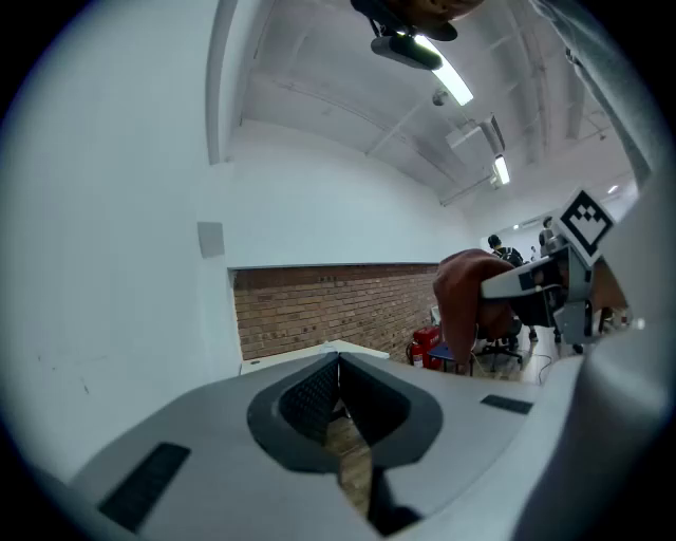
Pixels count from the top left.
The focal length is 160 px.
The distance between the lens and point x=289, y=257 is 123 centimetres.
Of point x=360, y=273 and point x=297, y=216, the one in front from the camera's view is point x=297, y=216.
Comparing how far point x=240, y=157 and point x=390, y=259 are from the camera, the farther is point x=390, y=259.
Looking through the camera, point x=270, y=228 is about 120 centimetres away.
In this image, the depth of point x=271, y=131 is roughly 144 centimetres.
